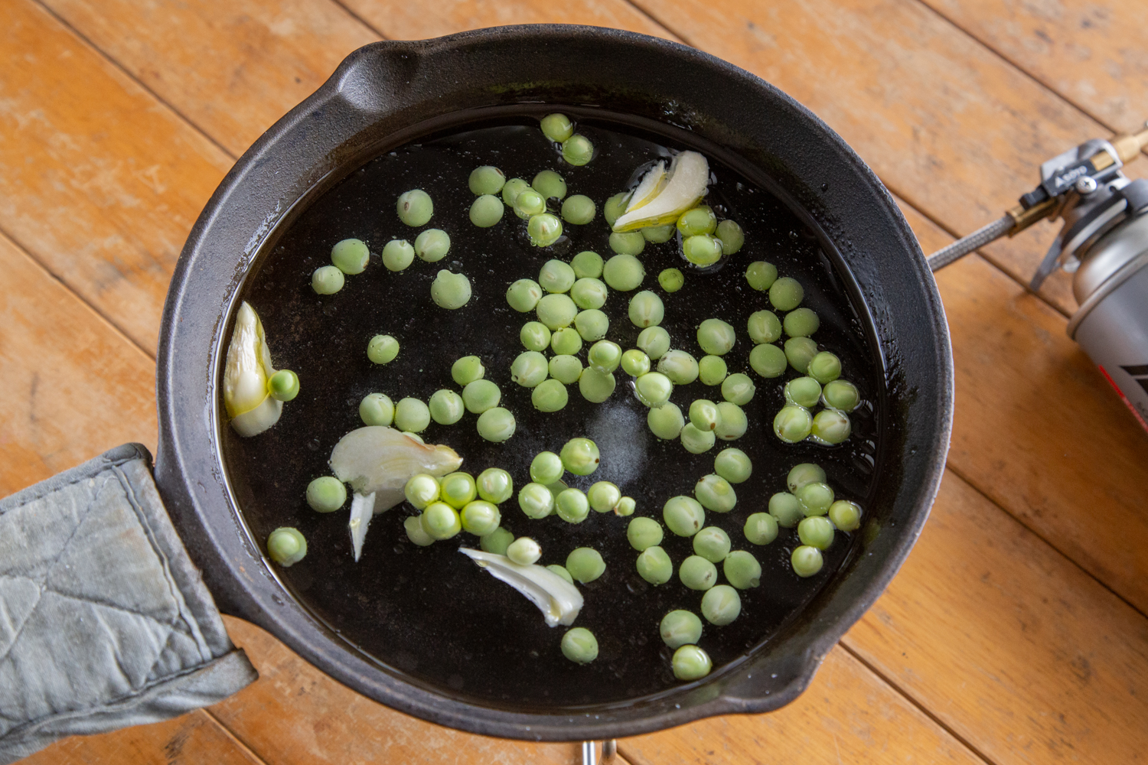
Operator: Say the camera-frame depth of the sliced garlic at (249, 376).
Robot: 0.303 meters
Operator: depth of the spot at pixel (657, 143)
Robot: 0.330 meters
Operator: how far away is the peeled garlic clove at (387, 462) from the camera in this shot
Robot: 0.301 meters
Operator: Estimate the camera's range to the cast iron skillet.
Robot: 0.319 meters
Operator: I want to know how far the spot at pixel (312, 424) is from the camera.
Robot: 0.308 meters
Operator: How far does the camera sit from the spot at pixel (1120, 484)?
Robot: 0.348 meters
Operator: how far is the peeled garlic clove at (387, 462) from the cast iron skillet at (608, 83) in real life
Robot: 0.122 meters
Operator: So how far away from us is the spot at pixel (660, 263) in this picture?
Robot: 0.323 meters
